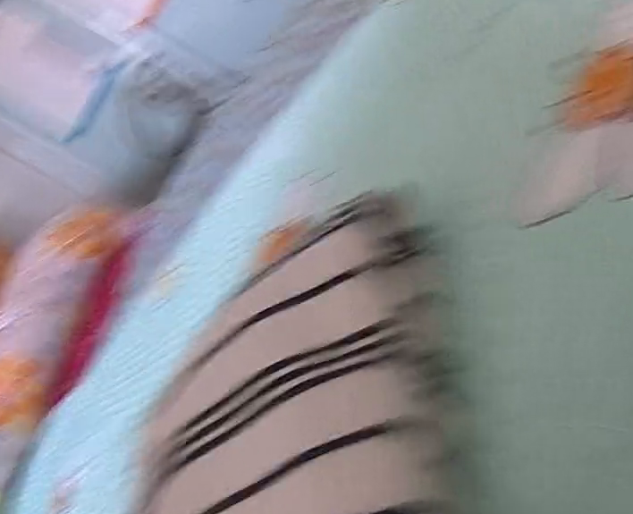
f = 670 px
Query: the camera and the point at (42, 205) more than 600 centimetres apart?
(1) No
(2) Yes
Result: 1
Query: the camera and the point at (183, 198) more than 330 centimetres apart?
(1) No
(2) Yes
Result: 1
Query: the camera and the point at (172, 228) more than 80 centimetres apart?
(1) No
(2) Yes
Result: 2
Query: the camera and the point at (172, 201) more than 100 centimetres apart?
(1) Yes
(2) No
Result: 1
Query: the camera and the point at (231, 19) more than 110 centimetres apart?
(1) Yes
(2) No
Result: 1
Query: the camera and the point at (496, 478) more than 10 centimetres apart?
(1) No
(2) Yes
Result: 2
